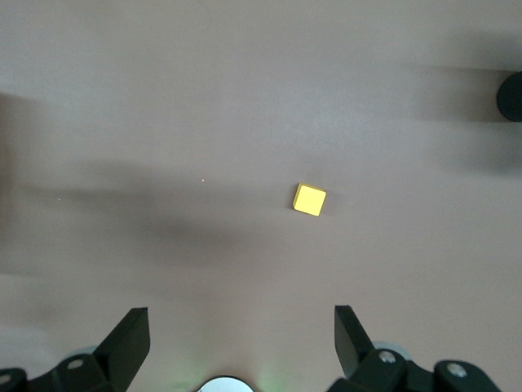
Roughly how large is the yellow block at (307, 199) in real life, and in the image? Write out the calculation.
True span ≈ 5.3 cm
Endpoints: (296, 195), (322, 204)
Span in the image = √((322 − 296)² + (204 − 195)²) = 28 px
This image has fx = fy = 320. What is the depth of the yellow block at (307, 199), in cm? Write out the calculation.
Distance from the camera = focal length × true span / span in the image = 320 × 5.3 / 28 = 60.6 cm
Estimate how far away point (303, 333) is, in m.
0.705
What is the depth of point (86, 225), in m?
0.684
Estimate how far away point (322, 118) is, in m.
0.628
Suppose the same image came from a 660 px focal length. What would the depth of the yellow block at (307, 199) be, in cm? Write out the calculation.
Distance from the camera = focal length × true span / span in the image = 660 × 5.3 / 28 = 124.9 cm
